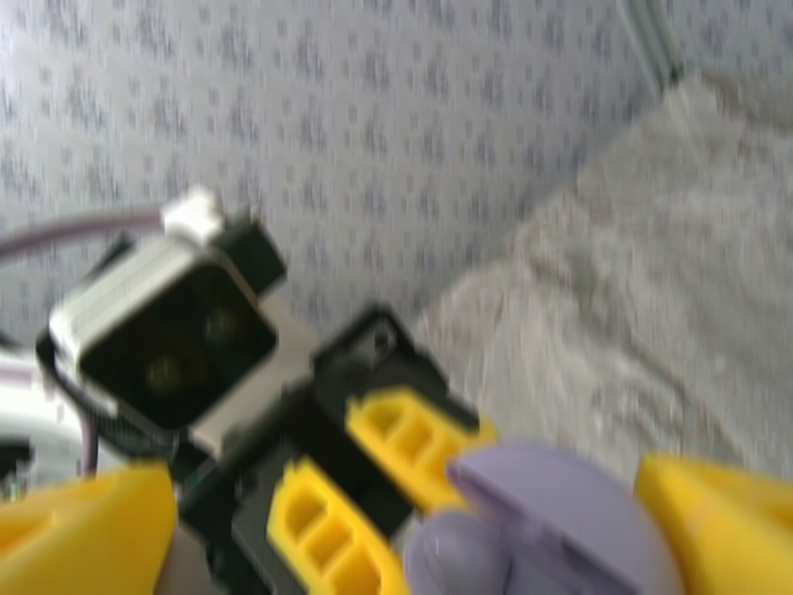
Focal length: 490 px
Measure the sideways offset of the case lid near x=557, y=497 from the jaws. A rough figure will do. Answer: Right by 1 inch
